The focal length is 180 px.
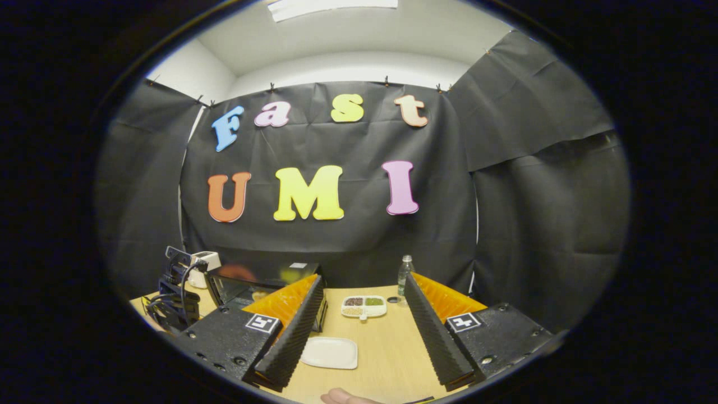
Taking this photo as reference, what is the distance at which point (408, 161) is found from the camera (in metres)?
0.846

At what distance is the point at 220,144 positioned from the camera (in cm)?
78.7

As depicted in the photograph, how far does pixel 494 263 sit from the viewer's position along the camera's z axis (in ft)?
2.096

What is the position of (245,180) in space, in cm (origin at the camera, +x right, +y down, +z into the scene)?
(-60.5, -15.2, 80.9)

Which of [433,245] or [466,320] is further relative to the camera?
[433,245]

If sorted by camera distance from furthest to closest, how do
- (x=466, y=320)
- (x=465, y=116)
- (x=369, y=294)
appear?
(x=465, y=116), (x=369, y=294), (x=466, y=320)

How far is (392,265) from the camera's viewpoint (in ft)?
2.620

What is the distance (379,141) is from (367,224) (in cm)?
48.2

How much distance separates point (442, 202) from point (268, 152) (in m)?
0.961

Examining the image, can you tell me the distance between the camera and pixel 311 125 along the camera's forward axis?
0.879 m

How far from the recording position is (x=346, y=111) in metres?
0.898

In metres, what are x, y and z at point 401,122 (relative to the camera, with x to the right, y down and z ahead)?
(0.237, -0.531, 0.888)

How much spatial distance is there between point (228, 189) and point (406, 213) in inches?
37.66

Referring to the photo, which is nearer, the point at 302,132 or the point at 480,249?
the point at 480,249

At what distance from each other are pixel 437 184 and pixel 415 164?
0.535 ft

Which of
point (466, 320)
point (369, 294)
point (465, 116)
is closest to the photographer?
point (466, 320)

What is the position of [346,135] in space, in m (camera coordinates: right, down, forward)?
(-0.070, -0.418, 0.879)

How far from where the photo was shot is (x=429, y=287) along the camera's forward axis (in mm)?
115

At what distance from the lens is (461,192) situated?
2.703 feet

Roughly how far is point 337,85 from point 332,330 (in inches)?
55.63

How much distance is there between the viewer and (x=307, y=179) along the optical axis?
84.5 cm

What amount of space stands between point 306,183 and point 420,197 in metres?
0.562

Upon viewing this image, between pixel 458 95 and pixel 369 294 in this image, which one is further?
pixel 458 95
